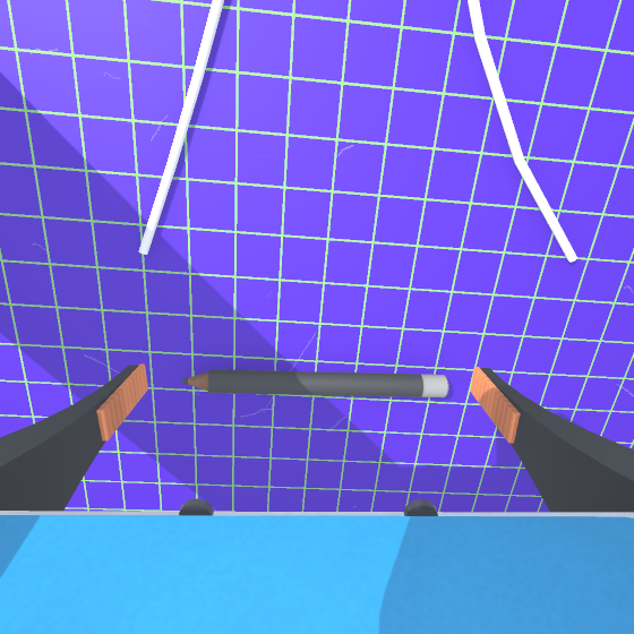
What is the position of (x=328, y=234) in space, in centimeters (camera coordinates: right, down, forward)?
(0.5, -3.6, 17.4)

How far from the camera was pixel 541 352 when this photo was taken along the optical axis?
0.199 meters

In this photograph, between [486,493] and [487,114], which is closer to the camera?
[487,114]

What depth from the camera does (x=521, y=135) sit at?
163 millimetres

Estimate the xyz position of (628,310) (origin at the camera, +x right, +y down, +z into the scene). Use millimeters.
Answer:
(150, -3, 193)

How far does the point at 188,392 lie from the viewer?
0.655ft

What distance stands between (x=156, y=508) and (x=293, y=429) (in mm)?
94

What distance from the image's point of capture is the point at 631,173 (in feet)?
0.558

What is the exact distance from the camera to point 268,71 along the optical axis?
15.1 cm

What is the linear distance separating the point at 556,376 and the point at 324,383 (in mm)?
120

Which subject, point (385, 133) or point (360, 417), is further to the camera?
point (360, 417)

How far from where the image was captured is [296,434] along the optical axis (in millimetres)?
211

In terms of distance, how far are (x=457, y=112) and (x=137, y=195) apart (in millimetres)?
134

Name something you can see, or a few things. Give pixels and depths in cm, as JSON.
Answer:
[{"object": "marker", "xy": [320, 383], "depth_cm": 18.9}]

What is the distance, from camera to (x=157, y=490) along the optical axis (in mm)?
221

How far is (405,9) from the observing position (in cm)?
14.6

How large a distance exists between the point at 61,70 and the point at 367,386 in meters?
0.177

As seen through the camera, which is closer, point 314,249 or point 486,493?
point 314,249
